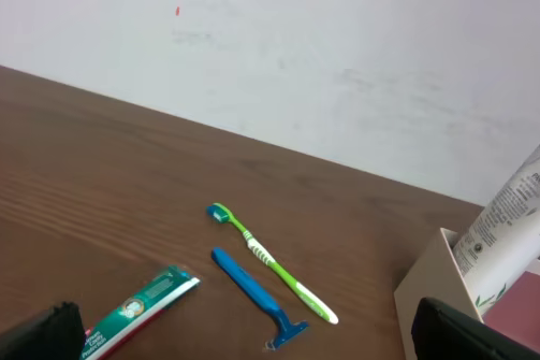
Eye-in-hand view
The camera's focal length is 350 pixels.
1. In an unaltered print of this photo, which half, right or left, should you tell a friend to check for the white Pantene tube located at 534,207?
Right
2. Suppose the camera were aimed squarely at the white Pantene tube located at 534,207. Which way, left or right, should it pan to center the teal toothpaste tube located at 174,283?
Left
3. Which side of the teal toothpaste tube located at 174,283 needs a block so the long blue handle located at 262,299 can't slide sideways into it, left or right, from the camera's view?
Right
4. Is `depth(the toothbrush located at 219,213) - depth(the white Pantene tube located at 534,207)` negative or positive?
Positive
